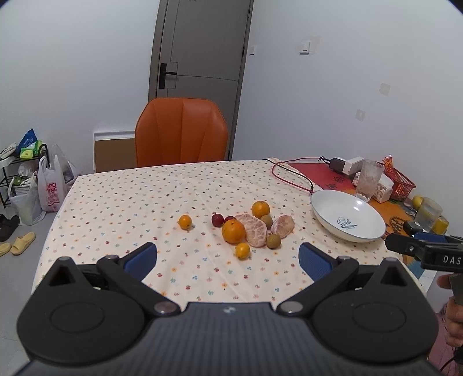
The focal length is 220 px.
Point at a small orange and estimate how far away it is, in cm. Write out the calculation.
Position in the image: (233, 232)
Endpoints: (222, 235), (244, 228)
Apparent span = √((244 − 222)² + (235 − 228)²) = 23 px
Physical span ≈ 4.1 cm
Distance = focal length × physical span ÷ apparent span = 220 × 4.1 ÷ 23 = 39.2 cm
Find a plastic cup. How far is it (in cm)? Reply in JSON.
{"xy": [372, 170], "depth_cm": 56.2}
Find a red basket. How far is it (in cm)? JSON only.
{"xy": [402, 187], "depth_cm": 63.6}
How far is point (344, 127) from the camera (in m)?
1.035
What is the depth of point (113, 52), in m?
1.342
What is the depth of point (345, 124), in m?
1.025
